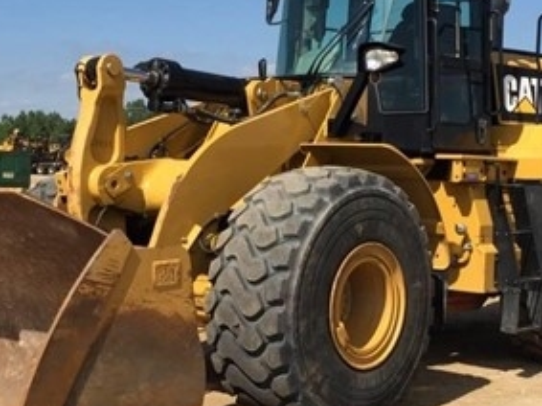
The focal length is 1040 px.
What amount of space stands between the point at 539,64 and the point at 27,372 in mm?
4715

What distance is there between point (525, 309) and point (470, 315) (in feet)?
9.00

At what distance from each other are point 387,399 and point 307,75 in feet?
7.38

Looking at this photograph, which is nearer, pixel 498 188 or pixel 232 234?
pixel 232 234

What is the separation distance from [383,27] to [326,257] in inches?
81.3

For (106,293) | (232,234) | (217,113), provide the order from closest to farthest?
(106,293) → (232,234) → (217,113)

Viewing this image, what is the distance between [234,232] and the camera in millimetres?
4867

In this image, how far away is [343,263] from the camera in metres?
5.08

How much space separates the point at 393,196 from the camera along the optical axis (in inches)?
214

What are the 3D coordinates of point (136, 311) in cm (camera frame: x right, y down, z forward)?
(-52, 42, 402)

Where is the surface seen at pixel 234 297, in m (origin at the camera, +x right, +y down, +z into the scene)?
(-0.17, 0.44, 4.74)

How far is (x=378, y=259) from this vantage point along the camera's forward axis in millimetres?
5368

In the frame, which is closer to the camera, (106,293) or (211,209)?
(106,293)

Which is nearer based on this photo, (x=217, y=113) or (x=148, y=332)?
(x=148, y=332)

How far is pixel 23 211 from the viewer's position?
419 cm

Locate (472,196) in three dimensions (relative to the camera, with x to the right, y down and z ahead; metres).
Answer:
(1.28, -0.04, 6.62)

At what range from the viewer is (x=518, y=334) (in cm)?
679

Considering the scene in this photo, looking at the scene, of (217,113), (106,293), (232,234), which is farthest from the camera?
(217,113)

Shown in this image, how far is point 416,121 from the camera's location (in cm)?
646

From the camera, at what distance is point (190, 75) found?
5.98 metres

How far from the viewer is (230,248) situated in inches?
190

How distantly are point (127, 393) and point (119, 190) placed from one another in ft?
5.14

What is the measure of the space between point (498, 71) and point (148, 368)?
4128 mm
